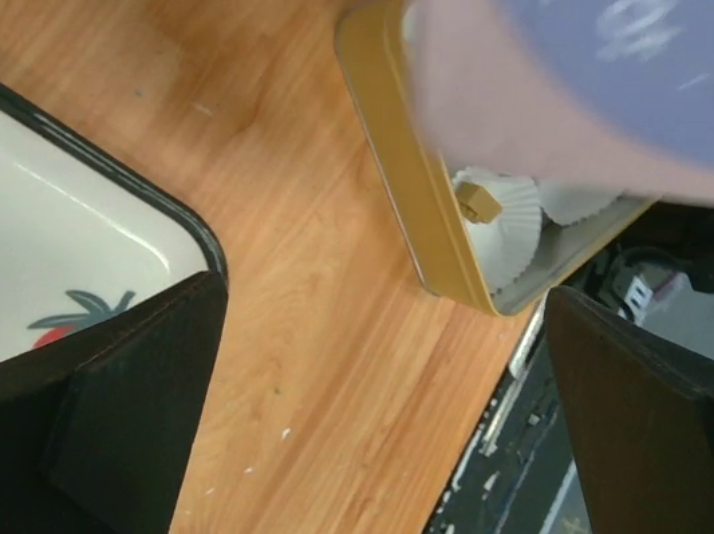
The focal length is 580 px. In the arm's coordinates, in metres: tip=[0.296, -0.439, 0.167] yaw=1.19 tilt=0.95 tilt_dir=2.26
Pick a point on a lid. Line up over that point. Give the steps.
Lid: pixel (657, 59)
Where the gripper would land: (216, 234)
Gap right in the picture: about 0.051 m
Gap up in the picture: about 0.058 m
Picture right, in the arm's axes = (cos(yaw), sin(yaw)) = (cos(1.19), sin(1.19)) = (0.372, 0.928)
Picture up, in the arm's axes = (-sin(yaw), cos(yaw)) = (-0.928, 0.372)
Move = gap right * picture right + gap up * picture up = 0.051 * (0.372, 0.928) + 0.058 * (-0.928, 0.372) = (-0.035, 0.069) m
Goal = tip + move = (0.296, -0.439) + (-0.035, 0.069) = (0.261, -0.370) m
Distance to move = sqrt((-0.035)^2 + 0.069^2) = 0.077 m
Lined up already (within 0.02 m)? 0.077 >= 0.02, so no
